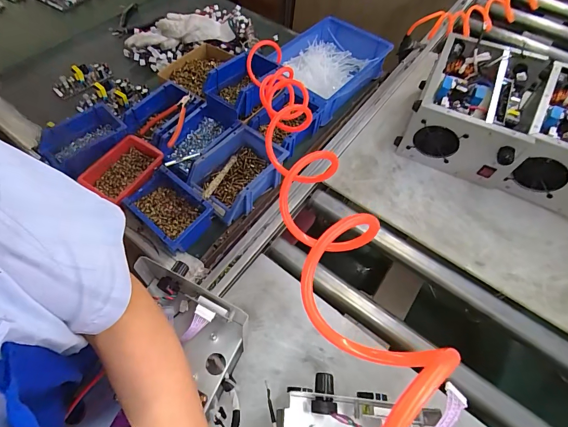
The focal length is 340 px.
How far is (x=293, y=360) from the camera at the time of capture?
57.5cm

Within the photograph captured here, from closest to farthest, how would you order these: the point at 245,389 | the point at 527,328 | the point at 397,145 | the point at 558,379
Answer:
the point at 245,389 → the point at 527,328 → the point at 397,145 → the point at 558,379

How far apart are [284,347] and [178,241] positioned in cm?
25.3

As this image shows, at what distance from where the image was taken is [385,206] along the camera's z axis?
0.745 m

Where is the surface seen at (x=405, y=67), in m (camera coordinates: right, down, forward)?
(0.345, -0.416, 0.977)

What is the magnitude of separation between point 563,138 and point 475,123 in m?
0.170

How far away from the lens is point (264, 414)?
530 millimetres

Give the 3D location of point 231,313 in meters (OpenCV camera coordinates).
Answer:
(-0.062, 0.115, 0.393)

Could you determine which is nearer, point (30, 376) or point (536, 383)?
point (30, 376)

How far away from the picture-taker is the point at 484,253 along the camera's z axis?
2.308 feet

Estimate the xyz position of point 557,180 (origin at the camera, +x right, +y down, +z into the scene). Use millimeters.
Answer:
(526, -65, 701)

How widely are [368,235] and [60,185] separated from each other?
0.878 feet

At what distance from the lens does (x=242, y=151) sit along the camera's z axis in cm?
71.3

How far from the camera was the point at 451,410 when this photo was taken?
33.7 centimetres

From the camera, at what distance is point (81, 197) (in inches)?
11.50

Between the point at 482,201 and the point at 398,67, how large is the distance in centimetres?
45.8

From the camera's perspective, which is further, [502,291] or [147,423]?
[502,291]

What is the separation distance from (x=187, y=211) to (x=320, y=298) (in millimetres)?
292

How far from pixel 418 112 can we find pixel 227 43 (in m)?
0.555

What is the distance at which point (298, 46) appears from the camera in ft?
2.804

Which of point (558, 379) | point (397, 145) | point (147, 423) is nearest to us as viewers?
point (147, 423)

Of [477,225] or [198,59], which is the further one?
[198,59]

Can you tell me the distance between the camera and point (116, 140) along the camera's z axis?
26.82 inches
